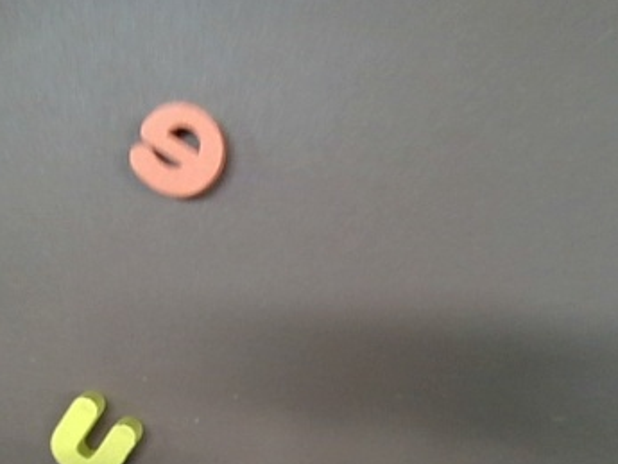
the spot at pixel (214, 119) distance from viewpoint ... 206 millimetres.
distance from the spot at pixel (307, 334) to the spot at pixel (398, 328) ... 27 millimetres.
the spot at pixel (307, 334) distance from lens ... 209 millimetres.
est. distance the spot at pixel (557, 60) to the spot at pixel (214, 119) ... 97 millimetres.
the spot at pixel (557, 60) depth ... 205 millimetres.
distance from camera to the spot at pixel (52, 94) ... 207 millimetres.
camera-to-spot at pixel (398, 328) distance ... 208 millimetres.
